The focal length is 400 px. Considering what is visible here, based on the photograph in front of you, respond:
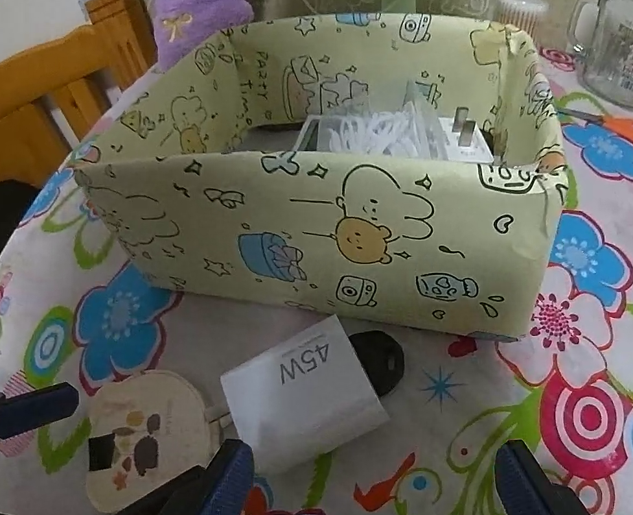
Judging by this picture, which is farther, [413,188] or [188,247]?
[188,247]

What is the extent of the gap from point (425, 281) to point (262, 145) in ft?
0.60

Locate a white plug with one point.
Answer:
(464, 154)

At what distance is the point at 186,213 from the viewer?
0.15 m

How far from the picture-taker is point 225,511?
8.5cm

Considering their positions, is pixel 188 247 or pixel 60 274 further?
pixel 60 274

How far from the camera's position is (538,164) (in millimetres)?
117

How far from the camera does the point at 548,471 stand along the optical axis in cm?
13.0

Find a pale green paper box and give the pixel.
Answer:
(325, 242)

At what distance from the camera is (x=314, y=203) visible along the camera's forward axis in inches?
5.09

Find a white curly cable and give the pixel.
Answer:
(377, 132)

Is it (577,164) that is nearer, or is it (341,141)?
(341,141)

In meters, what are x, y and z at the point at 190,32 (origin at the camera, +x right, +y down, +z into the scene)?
(-0.154, -0.270, 0.402)

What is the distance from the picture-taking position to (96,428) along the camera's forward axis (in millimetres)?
172

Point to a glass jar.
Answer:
(626, 48)

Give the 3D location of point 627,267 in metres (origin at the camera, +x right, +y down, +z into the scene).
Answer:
(0.184, -0.004, 0.187)

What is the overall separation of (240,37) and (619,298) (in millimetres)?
285

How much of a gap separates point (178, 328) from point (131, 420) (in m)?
0.06

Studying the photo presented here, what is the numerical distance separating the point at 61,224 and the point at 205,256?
22.2 centimetres

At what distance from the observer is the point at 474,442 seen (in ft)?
0.48

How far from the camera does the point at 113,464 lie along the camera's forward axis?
0.520 feet
